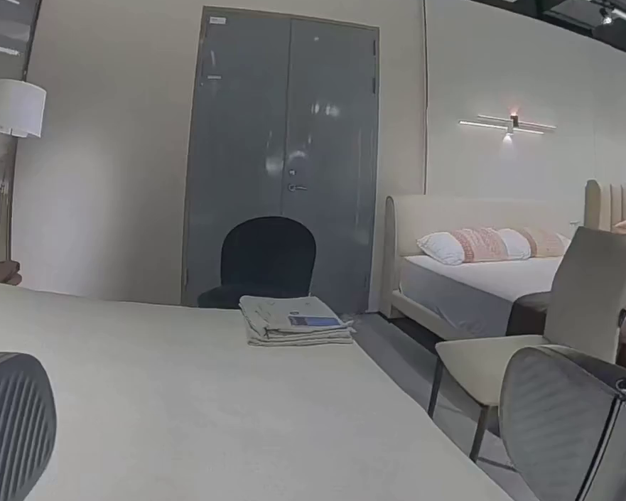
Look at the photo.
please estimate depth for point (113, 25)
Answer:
Approx. 2.50 metres
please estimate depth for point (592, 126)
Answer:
Approx. 3.62 metres
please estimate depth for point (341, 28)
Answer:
Approx. 2.91 metres
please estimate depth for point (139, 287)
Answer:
Approx. 2.84 metres
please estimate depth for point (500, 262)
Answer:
Approx. 2.74 metres
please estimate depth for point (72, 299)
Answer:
Approx. 1.24 metres
